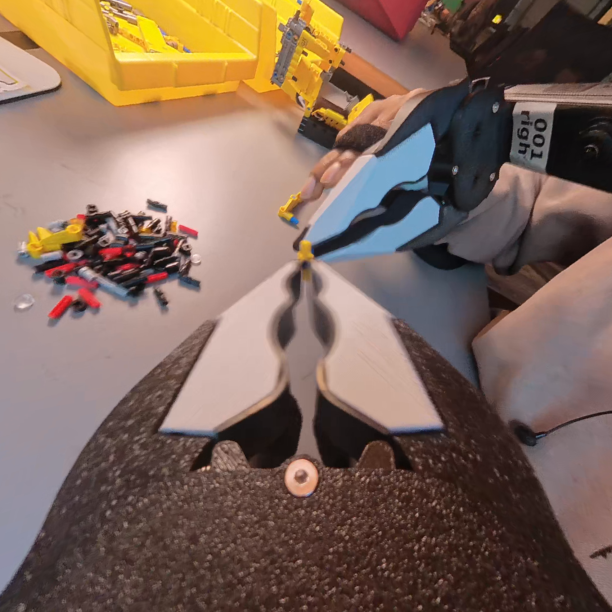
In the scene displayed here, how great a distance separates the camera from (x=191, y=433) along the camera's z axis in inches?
2.56

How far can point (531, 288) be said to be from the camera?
40.1 cm

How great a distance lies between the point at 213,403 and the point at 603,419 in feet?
0.807

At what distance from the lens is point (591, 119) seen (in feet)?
0.436

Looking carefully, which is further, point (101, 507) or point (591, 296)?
point (591, 296)

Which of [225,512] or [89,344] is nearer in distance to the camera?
[225,512]

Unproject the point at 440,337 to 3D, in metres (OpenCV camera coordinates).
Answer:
(0.140, 0.032, 0.300)

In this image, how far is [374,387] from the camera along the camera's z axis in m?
0.075

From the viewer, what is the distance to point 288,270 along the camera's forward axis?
0.405ft

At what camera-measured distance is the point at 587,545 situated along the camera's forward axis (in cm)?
16.4

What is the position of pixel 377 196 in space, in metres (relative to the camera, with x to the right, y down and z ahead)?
(0.041, -0.063, 0.162)

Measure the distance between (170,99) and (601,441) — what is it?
19.70 inches

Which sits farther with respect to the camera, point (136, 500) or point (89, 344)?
point (89, 344)

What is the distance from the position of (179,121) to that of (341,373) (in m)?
0.367

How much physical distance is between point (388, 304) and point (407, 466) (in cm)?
24.8

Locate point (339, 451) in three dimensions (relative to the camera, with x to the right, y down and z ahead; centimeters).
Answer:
(2.3, 9.7, 19.8)

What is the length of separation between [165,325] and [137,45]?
40.0 cm

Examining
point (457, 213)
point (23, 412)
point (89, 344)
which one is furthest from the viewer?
point (457, 213)

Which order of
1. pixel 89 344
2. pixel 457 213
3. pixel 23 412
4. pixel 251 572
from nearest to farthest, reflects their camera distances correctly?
1. pixel 251 572
2. pixel 23 412
3. pixel 89 344
4. pixel 457 213

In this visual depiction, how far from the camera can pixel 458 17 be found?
101.86 inches

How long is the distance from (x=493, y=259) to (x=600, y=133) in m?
0.257

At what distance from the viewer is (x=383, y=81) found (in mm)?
549

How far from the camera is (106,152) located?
0.851 ft
